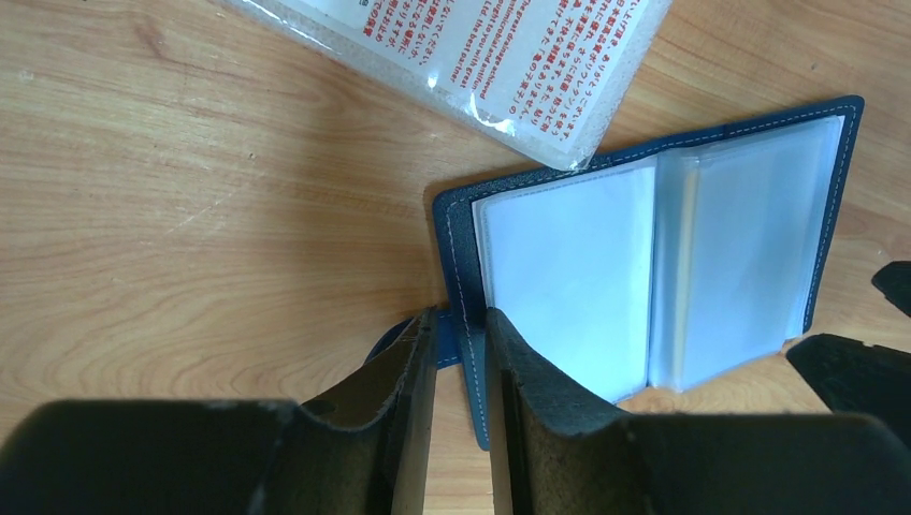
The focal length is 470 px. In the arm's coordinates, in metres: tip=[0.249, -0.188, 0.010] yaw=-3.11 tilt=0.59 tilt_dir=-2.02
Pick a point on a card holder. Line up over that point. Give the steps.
Card holder: at (700, 224)
Spot straight below the gripper: (459, 316)
Gap right in the image: about 0.081 m
Gap up in the image: about 0.027 m
Image right, in the arm's axes = (cos(yaw), sin(yaw)) = (cos(-3.11), sin(-3.11)) = (-1.000, -0.032)
Image up, in the arm's axes = (-sin(yaw), cos(yaw)) = (0.032, -1.000)
Move = gap right * image right + gap up * image up = 0.081 * (-1.000, -0.032) + 0.027 * (0.032, -1.000) = (-0.080, -0.030) m
Goal = tip + move = (0.249, -0.188) + (-0.080, -0.030) = (0.169, -0.218) m
Length of the move = sqrt((-0.080)^2 + (-0.030)^2) = 0.085 m
Lined up before the move (within 0.02 m)? 0.085 >= 0.02, so no
